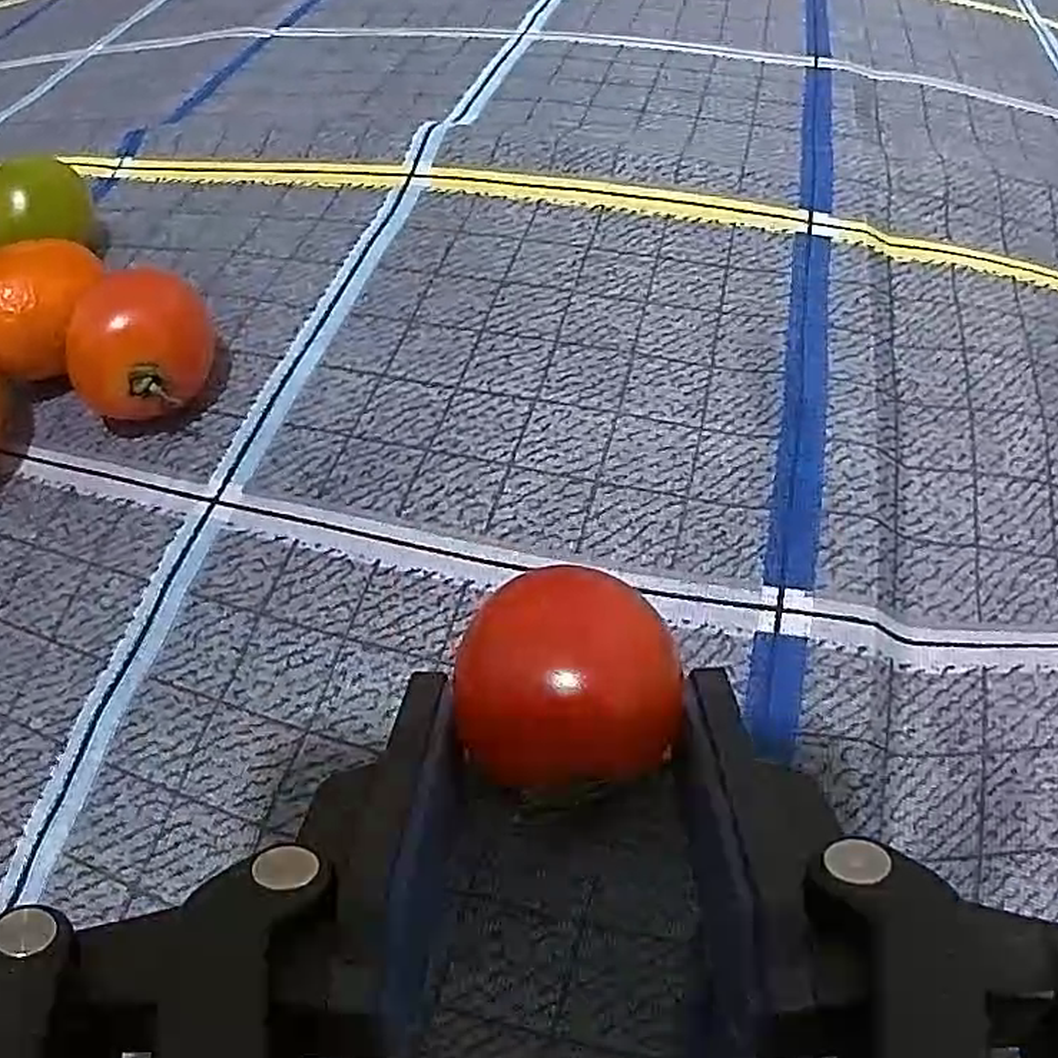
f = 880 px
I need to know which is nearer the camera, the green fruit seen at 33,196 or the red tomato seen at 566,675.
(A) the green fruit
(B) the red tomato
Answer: (B)
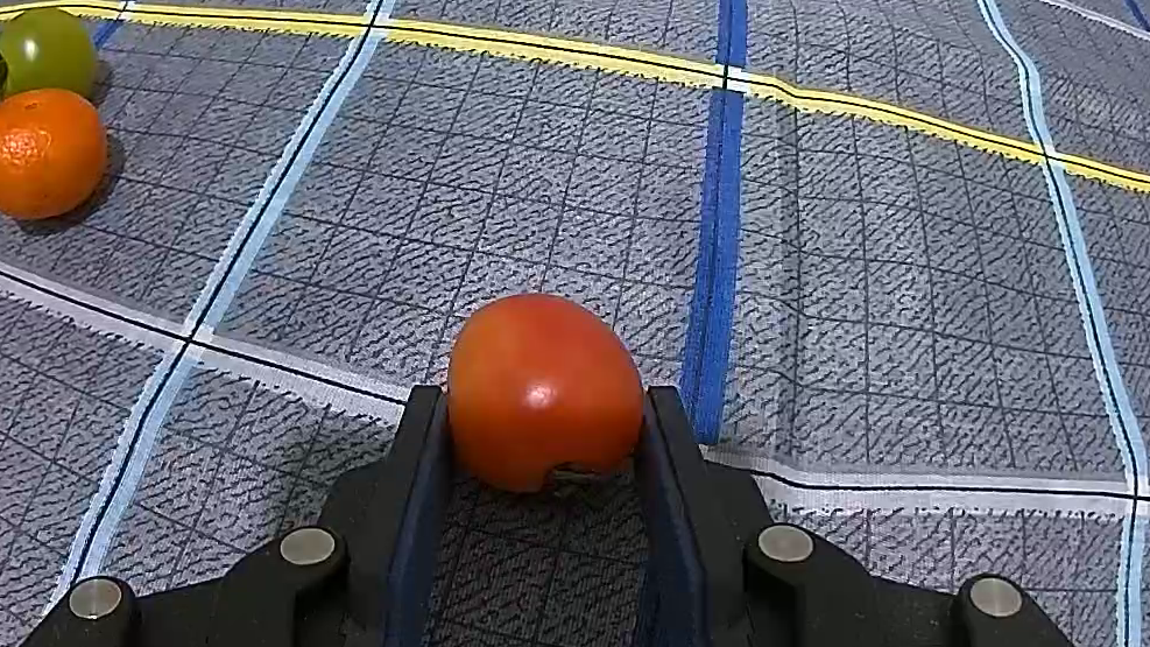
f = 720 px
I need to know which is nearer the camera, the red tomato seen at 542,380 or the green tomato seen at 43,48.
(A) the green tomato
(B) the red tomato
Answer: (B)
